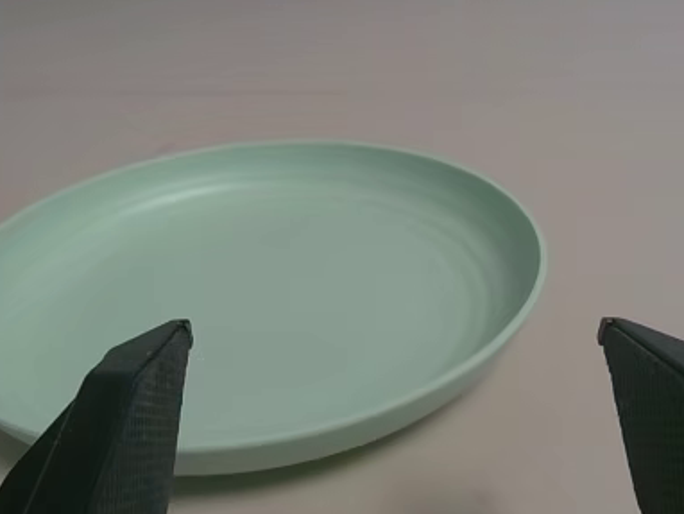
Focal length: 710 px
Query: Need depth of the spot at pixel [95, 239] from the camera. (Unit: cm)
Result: 26.9 centimeters
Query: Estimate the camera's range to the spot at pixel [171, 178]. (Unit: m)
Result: 0.289 meters
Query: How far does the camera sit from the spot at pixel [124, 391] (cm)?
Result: 9.6 centimeters
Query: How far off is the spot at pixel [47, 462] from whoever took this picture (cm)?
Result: 8.3 centimeters
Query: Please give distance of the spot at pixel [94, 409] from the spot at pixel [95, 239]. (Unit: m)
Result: 0.189 meters
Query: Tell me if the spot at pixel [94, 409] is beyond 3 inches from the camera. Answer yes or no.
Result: Yes
